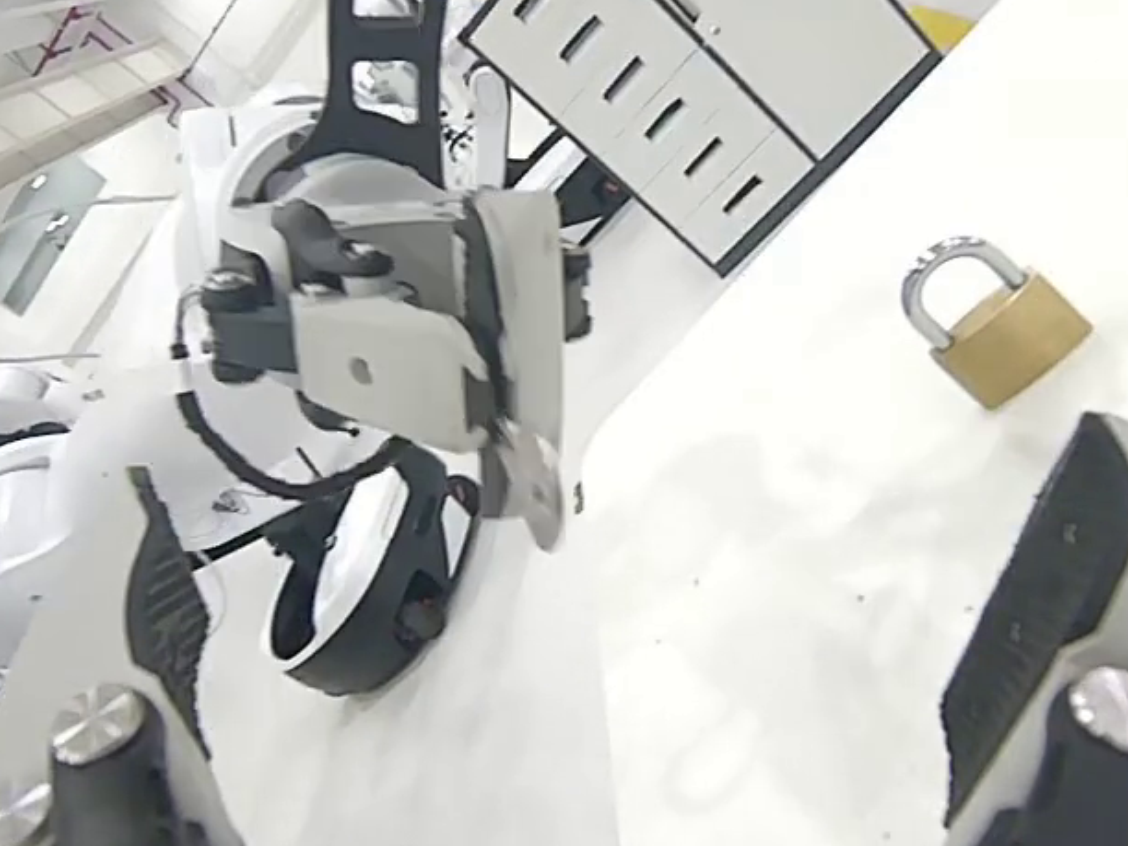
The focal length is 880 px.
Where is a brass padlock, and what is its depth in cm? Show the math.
Position in the image: (1003, 338)
Opposite edges: (936, 364), (1031, 269)
Span in the image = √((1031 − 936)² + (364 − 269)²) = 134 px
True span ≈ 4.3 cm
Depth = focal length × true span ÷ span in the image = 880 × 4.3 ÷ 134 = 28.2 cm
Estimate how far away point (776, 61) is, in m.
2.14
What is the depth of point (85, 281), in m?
5.78
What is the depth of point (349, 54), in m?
0.25
